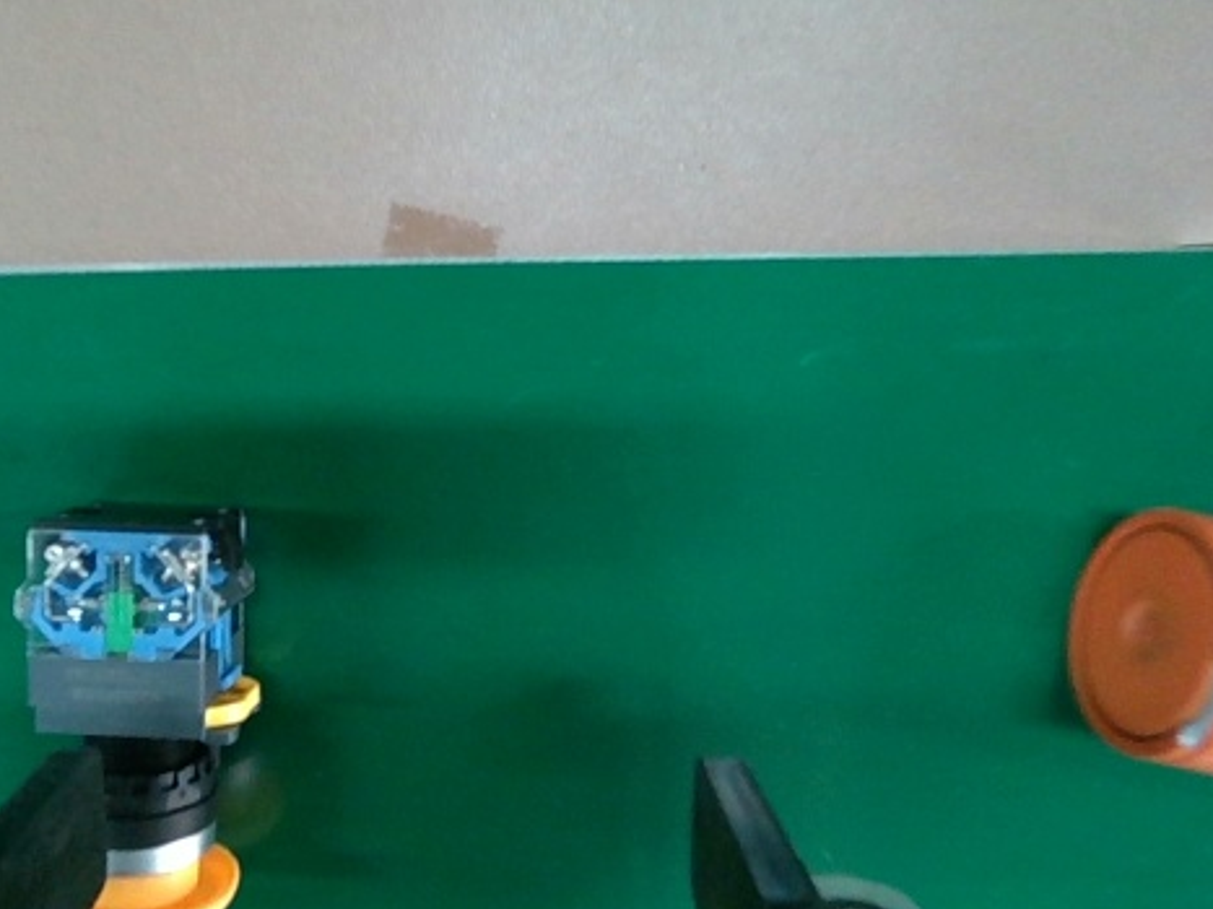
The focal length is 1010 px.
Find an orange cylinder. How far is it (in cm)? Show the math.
Position in the image: (1185, 601)
Edges: (1184, 512), (1184, 767)
Size in the image = 767 - 512 = 255 px
Actual size ~ 4.4 cm
Distance = focal length * actual size / size in the image = 1010 * 4.4 / 255 = 17.4 cm
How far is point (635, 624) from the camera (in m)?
0.201
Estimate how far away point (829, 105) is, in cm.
25.4
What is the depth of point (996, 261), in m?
0.189
